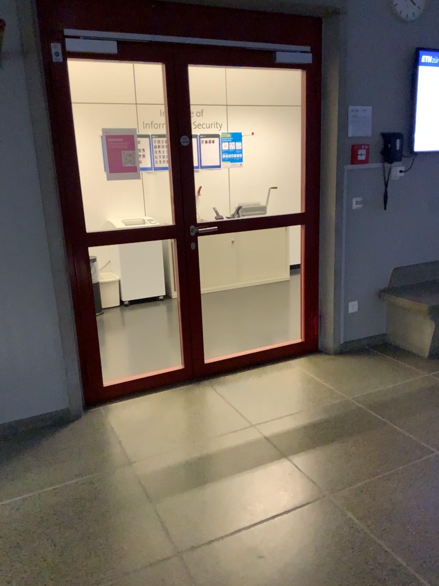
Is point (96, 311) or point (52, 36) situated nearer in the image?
point (52, 36)

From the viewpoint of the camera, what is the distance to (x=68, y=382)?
2938 mm

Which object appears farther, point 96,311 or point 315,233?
point 315,233

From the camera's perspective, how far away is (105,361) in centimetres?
376

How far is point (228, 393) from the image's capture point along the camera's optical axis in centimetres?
319

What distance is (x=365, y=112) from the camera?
3469 mm

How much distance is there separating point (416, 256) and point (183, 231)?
203cm

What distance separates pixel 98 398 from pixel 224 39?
2.38 m

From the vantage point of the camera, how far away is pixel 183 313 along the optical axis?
332 cm

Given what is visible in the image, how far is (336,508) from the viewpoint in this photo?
2.09 meters

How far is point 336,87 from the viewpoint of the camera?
3287mm

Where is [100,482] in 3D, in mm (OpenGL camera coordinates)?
(-563, -937, -2314)

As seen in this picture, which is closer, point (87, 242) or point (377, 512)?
point (377, 512)

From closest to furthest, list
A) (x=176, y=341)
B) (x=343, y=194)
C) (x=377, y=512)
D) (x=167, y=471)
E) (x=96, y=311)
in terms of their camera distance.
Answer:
(x=377, y=512)
(x=167, y=471)
(x=96, y=311)
(x=343, y=194)
(x=176, y=341)

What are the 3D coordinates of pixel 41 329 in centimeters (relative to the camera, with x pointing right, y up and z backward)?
(-102, -25, -279)

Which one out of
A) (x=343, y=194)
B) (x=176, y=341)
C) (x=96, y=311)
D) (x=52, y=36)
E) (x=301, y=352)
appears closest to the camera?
(x=52, y=36)

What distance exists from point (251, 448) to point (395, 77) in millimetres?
2782

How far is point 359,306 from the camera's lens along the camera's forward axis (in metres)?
3.83

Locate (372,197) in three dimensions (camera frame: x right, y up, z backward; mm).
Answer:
(1161, 675, -3648)

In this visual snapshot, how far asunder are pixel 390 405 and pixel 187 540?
1561 mm

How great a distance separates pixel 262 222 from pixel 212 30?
50.8 inches

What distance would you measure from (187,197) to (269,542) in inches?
80.8

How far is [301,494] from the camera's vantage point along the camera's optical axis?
2.18 meters
